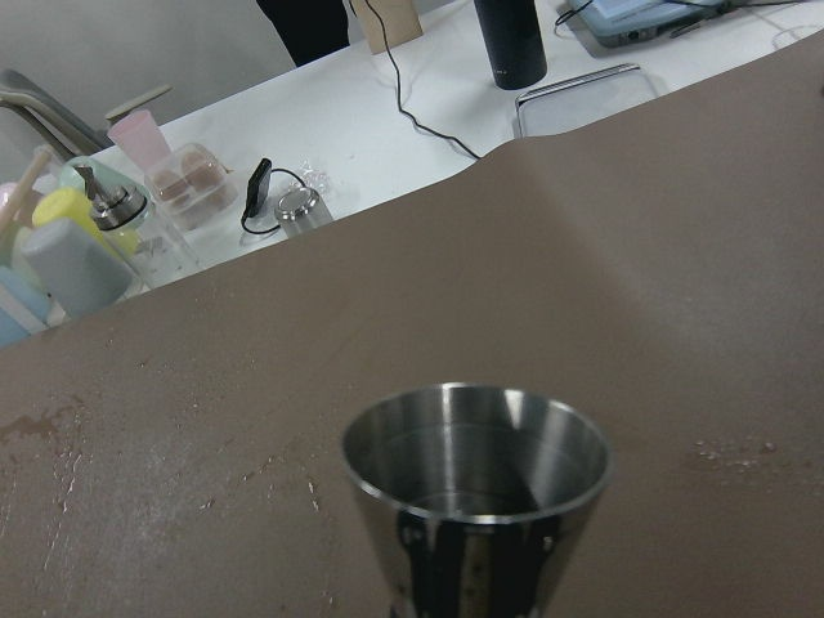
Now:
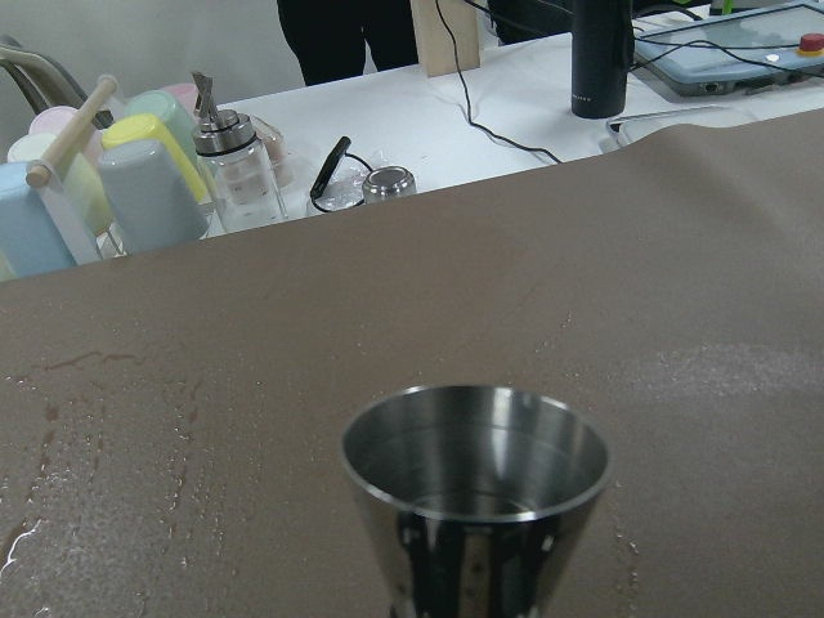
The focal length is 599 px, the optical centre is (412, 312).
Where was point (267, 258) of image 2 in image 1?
[151, 323]
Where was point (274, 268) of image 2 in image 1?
[154, 334]
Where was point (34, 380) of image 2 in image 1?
out of view
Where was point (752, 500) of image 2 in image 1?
hidden
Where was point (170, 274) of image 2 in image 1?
[81, 345]
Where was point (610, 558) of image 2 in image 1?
out of view
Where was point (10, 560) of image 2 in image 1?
out of view
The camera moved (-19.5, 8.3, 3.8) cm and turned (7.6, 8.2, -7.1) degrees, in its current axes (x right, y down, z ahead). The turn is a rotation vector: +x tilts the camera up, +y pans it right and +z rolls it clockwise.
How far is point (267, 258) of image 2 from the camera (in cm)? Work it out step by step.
In image 1: (151, 323)
Lens distortion: small
Without the rotation = (151, 323) rotated by (-7.6, -8.2, 7.1) degrees = (34, 366)
Parallax in x = 34 − 267 = -233 px
Pixels from centre = 34 − 412 = -378 px
Depth = (focal length × move right − pixels from centre × move ahead) / parallax = (599 × (-19.5) − (-378) × 3.8) / (-233) = (-11680.5 − (-1436.4)) / (-233) = -10244.1 / (-233) = 44.0 cm
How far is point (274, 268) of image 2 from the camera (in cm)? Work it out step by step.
In image 1: (154, 334)
Lens distortion: small
Without the rotation = (154, 334) rotated by (-7.6, -8.2, 7.1) degrees = (35, 378)
Parallax in x = 35 − 274 = -239 px
Pixels from centre = 35 − 412 = -377 px
Depth = (focal length × move right − pixels from centre × move ahead) / parallax = (599 × (-19.5) − (-377) × 3.8) / (-239) = (-11680.5 − (-1432.6)) / (-239) = -10247.9 / (-239) = 42.9 cm
